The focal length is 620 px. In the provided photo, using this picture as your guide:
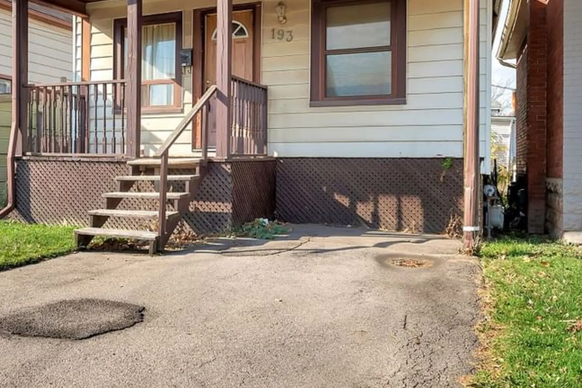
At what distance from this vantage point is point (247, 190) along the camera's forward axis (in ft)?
25.8

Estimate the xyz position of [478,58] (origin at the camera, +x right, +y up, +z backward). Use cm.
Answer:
(188, 142, -683)

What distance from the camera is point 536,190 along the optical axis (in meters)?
9.44

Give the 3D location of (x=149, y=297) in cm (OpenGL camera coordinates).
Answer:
(-107, -77, -457)

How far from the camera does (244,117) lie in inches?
325

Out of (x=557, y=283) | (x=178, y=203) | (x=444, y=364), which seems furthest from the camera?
(x=178, y=203)

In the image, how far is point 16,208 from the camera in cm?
839

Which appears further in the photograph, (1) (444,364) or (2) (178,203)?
(2) (178,203)

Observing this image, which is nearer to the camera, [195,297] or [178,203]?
[195,297]

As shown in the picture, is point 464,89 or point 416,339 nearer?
point 416,339

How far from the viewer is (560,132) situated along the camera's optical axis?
790cm

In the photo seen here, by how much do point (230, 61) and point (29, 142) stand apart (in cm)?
321

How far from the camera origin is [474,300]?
15.8 ft

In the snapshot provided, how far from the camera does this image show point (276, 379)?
317 cm

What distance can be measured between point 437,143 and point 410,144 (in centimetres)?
33

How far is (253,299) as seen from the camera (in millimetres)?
4635

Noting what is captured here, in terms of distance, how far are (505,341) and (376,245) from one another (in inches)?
128

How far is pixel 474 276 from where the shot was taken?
564 cm

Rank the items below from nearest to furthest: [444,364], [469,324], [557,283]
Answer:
[444,364], [469,324], [557,283]

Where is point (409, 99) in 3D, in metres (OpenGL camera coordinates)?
(1.50, 1.27, -8.57)

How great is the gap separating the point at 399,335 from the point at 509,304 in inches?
41.9

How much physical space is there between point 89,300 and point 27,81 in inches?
249

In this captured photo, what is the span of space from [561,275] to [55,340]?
4019mm
